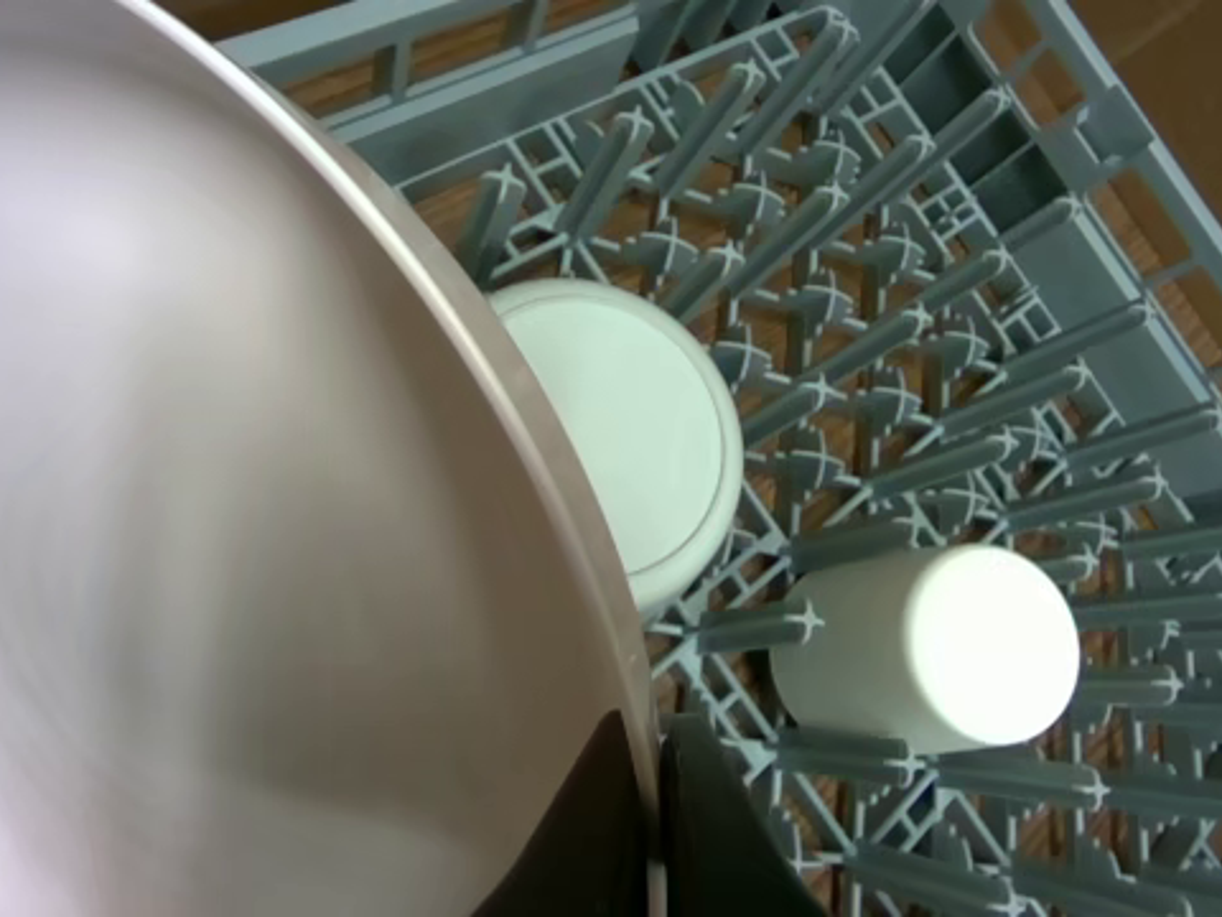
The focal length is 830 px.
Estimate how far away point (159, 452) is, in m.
0.110
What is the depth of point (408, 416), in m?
0.100
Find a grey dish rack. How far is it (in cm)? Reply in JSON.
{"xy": [871, 179], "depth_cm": 32.8}
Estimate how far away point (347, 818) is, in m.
0.118
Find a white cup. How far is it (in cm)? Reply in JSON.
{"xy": [933, 663], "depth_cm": 23.2}
